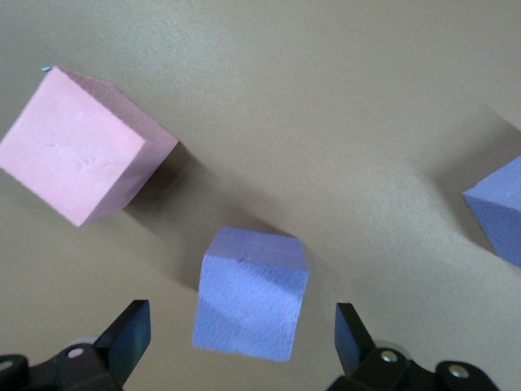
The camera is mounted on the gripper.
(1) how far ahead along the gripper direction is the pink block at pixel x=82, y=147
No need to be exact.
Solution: About 1 centimetre.
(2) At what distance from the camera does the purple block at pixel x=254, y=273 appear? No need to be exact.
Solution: About 18 centimetres.
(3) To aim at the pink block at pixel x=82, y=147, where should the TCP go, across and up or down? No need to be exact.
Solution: Left: 9 centimetres, up: 9 centimetres.
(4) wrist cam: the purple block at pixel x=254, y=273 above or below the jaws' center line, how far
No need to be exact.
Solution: Up: 2 centimetres.
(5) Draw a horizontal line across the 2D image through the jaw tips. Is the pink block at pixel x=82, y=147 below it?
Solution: No.
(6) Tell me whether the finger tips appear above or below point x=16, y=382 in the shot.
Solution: The finger tips appear above point x=16, y=382 in the shot.
